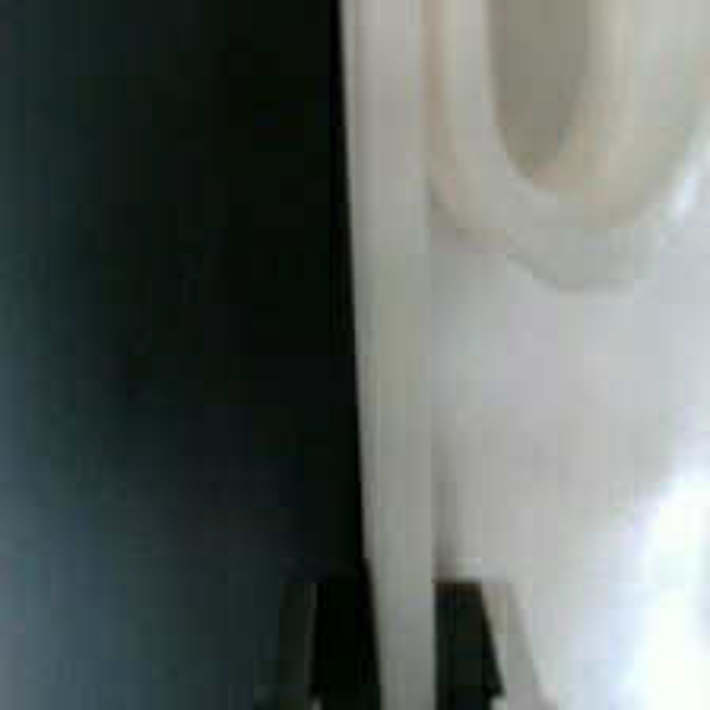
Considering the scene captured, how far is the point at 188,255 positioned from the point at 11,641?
5.2 centimetres

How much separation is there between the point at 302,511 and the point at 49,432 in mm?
47

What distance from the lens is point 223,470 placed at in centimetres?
9.8

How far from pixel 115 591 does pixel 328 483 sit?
41mm

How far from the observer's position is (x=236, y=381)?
0.327 feet

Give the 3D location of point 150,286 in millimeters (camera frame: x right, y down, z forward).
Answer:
(-35, -6, 85)

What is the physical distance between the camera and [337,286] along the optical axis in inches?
3.91

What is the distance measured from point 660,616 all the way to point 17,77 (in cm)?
13.6

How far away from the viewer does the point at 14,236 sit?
82 millimetres

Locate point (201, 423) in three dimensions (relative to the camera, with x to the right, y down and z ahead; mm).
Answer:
(-29, 8, 90)

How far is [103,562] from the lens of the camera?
0.297 feet

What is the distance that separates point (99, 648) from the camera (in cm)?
9.3

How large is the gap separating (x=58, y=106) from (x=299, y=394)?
49 mm

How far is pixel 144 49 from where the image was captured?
3.13 inches

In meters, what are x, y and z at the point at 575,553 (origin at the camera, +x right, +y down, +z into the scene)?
(0.046, 0.025, 0.108)

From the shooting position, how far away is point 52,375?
0.086m

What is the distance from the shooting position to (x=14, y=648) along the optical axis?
3.59 inches

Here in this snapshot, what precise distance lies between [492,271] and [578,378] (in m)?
0.022

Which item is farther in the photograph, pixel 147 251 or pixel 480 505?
pixel 480 505

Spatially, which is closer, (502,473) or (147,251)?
(147,251)
